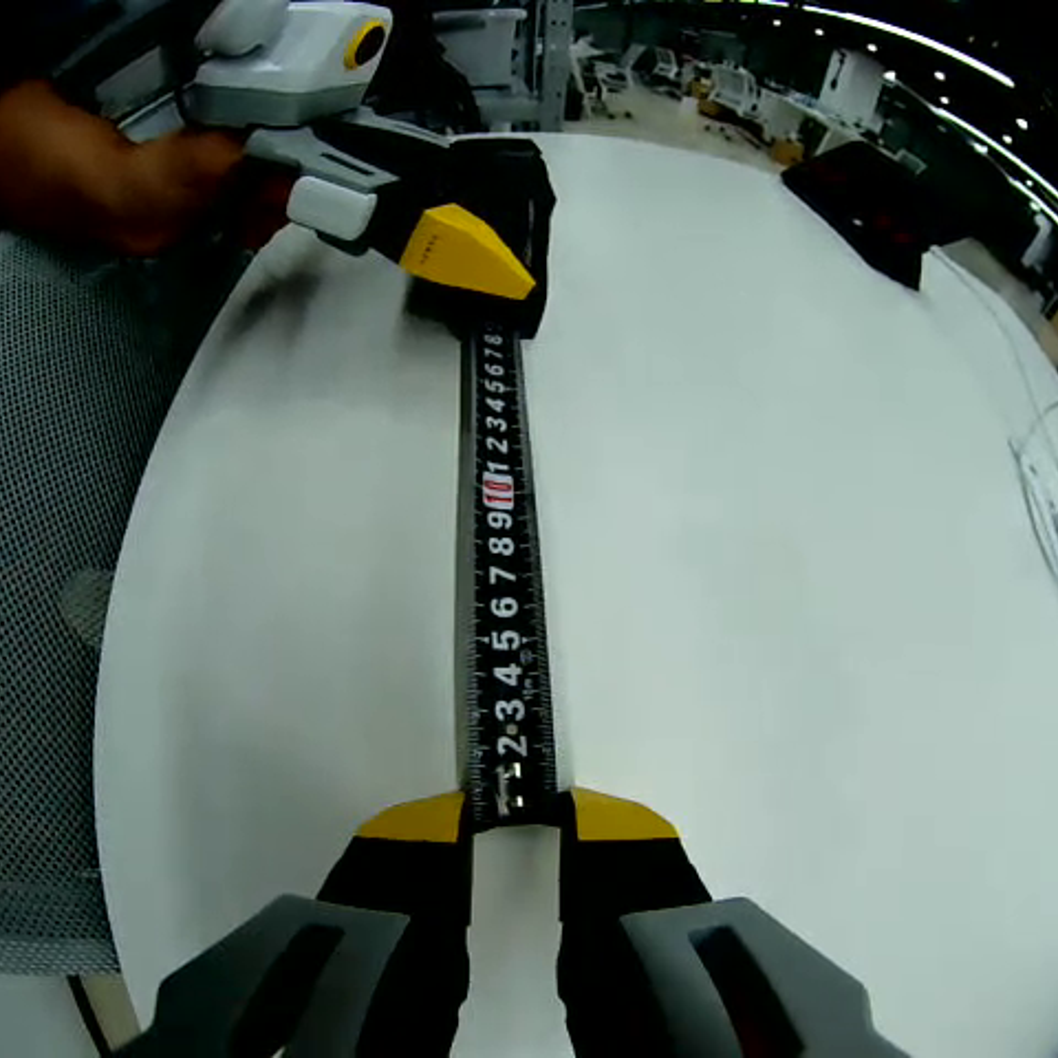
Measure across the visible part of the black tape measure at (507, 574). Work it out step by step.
Physical span ~ 2.1 cm
Opposite edges: (467, 577), (540, 573)
Span in pixels = sqrt((540 - 467)**2 + (577 - 573)**2) = 73 px
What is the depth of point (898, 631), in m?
0.139
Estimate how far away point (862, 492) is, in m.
0.162
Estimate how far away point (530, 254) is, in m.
0.160
